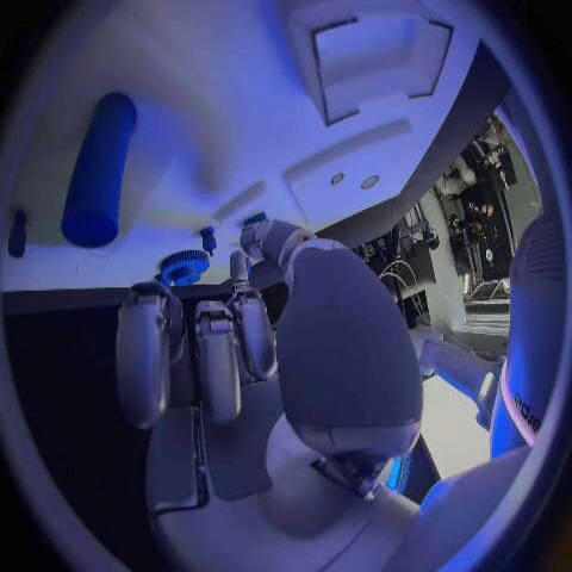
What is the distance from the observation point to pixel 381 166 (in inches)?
4.90

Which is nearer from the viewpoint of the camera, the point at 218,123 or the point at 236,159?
the point at 218,123

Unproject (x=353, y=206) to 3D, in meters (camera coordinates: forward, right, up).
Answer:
(0.207, 0.102, 0.089)

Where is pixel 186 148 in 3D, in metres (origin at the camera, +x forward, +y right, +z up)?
(0.066, -0.052, 0.059)

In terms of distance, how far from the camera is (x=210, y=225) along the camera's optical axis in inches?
5.54

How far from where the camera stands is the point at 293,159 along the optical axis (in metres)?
0.104

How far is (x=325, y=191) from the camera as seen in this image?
144 mm

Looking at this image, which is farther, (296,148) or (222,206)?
(222,206)

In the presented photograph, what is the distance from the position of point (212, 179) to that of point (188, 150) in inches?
1.06

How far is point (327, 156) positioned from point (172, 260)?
0.174 m

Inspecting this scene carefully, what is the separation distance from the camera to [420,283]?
3.435ft

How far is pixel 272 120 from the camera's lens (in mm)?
72

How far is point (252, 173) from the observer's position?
4.13 inches

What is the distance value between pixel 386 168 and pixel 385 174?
0.041 ft

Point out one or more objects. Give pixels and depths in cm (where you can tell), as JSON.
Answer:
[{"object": "blue cylinder", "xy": [98, 168]}, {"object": "blue gear", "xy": [182, 263], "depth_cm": 15.8}]

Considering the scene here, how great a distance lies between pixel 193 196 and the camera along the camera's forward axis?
0.100 m

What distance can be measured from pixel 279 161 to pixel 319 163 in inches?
1.26

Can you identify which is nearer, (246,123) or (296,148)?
(246,123)
